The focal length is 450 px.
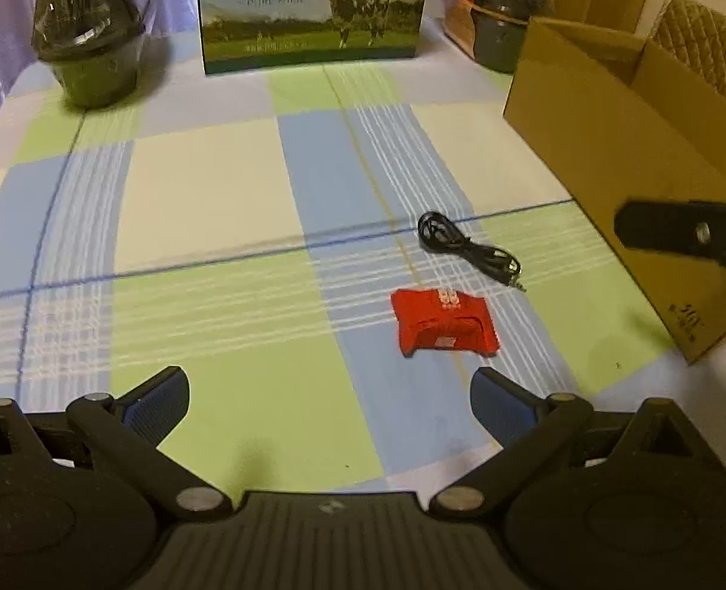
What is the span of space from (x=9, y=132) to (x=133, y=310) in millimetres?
337

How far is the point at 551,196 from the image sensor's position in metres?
0.40

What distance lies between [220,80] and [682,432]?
20.94 inches

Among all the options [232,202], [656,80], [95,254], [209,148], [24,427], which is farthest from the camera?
[656,80]

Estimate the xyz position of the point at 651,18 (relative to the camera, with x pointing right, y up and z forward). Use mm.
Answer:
(703, 632, 740)

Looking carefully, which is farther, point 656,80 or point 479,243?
point 656,80

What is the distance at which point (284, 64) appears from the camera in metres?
0.48

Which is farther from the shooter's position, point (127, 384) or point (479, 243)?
point (479, 243)

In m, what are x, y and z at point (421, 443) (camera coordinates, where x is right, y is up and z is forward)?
(0.035, -0.086, 0.249)

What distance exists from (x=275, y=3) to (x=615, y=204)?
0.41 meters

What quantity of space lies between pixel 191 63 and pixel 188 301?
37.1 centimetres

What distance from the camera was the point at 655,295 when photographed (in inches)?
12.64

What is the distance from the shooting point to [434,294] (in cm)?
28.7

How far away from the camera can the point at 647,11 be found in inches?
29.16

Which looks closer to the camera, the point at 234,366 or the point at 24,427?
the point at 24,427

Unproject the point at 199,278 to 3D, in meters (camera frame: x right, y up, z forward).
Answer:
(-0.115, 0.011, 0.301)

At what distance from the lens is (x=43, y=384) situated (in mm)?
234

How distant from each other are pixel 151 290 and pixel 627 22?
1.13 m

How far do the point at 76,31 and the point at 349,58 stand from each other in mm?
330

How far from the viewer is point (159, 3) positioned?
1.07 metres

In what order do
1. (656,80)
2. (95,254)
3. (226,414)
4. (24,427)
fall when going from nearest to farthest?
(24,427), (226,414), (95,254), (656,80)

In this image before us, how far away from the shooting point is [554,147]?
0.40 m

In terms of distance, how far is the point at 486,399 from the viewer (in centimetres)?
12.9
